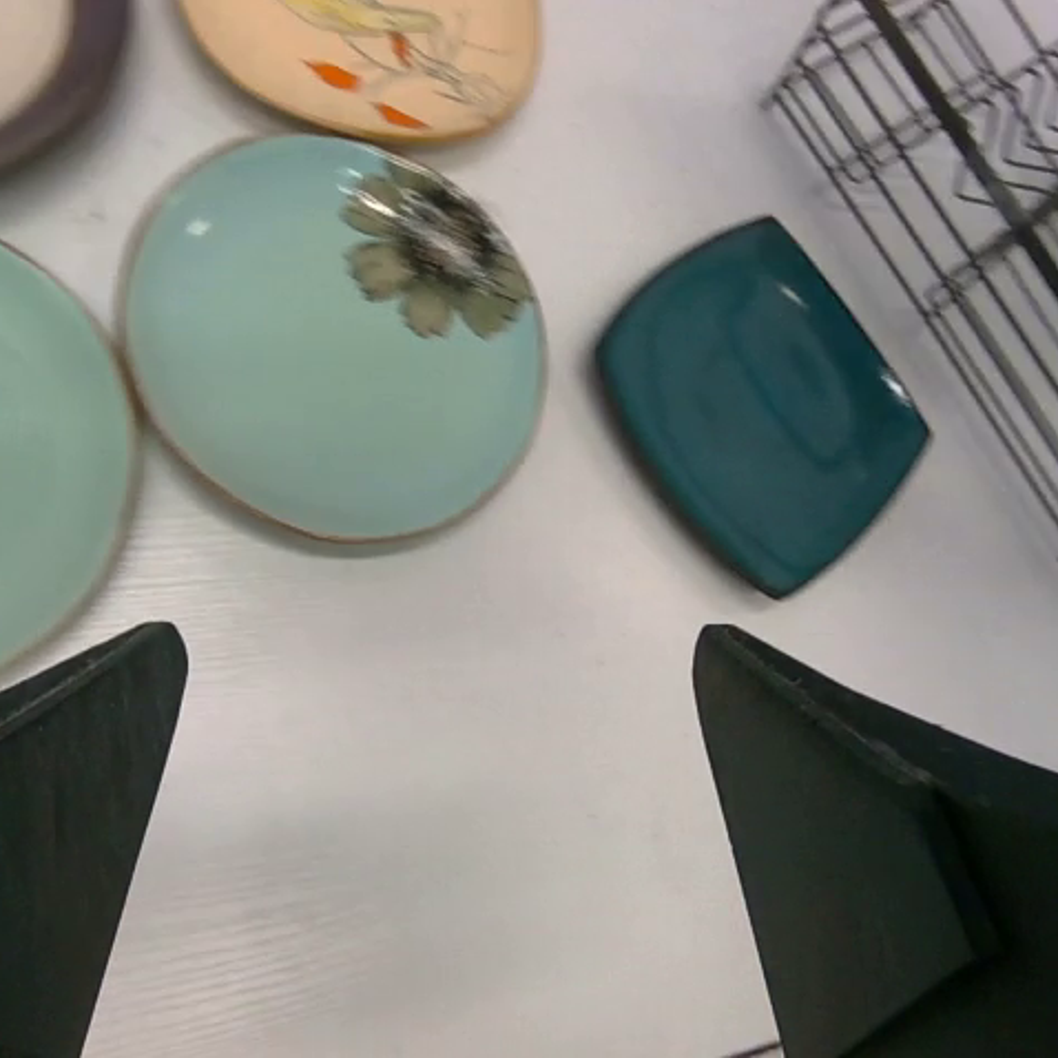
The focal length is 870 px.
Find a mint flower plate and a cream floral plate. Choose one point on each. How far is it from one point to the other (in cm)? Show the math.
Mint flower plate: at (337, 339), depth ≈ 40.9 cm
Cream floral plate: at (370, 52), depth ≈ 44.4 cm
Offset across the image ≈ 15.8 cm
Depth offset = 44.4 − 40.9 = 3.5 cm
Total distance = √(offset across the image² + depth offset²) = √(15.8² + 3.5²) = 16.2 cm
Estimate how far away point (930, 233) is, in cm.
58.2
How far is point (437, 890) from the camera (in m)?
0.376
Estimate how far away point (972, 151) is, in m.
0.441
